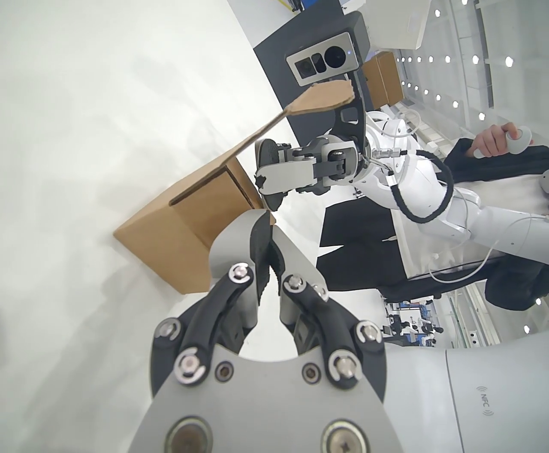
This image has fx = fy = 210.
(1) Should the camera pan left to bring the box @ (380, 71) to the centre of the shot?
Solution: No.
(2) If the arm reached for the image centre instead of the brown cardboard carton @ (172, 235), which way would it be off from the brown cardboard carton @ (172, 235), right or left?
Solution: Right.
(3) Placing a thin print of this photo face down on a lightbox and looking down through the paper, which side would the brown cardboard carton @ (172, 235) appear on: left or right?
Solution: Right.
